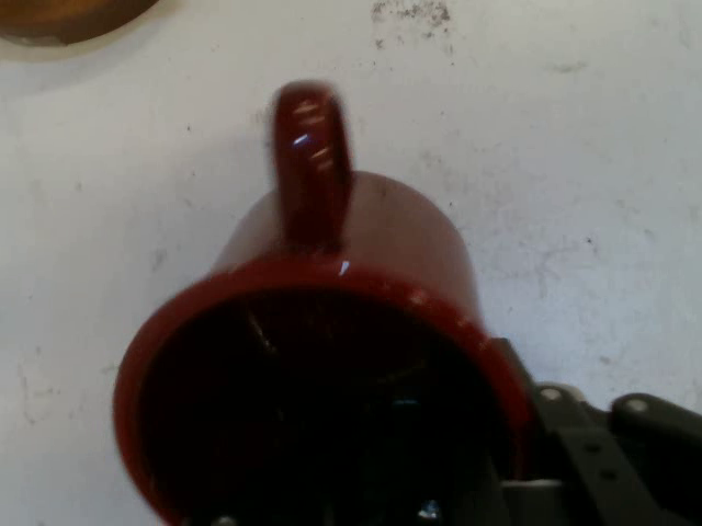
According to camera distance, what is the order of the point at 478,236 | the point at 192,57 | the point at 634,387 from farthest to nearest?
the point at 192,57
the point at 478,236
the point at 634,387

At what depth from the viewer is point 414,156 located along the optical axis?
277mm

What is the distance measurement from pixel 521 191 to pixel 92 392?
19.0 cm

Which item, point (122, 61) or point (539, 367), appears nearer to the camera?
point (539, 367)

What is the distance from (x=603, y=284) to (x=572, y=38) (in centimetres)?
10.7

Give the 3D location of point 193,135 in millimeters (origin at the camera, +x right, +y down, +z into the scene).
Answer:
(-70, -57, 297)

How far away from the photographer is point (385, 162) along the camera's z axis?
278 millimetres

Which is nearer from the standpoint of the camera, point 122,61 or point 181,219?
point 181,219

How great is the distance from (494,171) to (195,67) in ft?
0.476

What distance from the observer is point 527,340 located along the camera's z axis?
247 mm

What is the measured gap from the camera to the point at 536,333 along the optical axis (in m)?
0.247

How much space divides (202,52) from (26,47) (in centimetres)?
9.1

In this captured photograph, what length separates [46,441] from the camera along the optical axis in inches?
10.46

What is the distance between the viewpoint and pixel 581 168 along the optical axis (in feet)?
0.864

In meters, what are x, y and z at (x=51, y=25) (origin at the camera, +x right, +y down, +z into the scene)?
(-0.138, -0.109, 0.308)

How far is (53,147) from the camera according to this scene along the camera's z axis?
30.7cm

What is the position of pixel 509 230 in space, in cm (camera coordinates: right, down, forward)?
(6.2, -1.2, 26.1)

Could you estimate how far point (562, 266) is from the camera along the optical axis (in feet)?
0.830

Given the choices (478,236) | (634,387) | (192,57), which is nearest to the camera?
(634,387)

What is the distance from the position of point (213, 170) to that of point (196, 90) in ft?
0.137

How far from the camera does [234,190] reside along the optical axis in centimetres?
28.6

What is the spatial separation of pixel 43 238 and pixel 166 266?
0.060 metres

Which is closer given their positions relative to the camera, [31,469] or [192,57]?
[31,469]
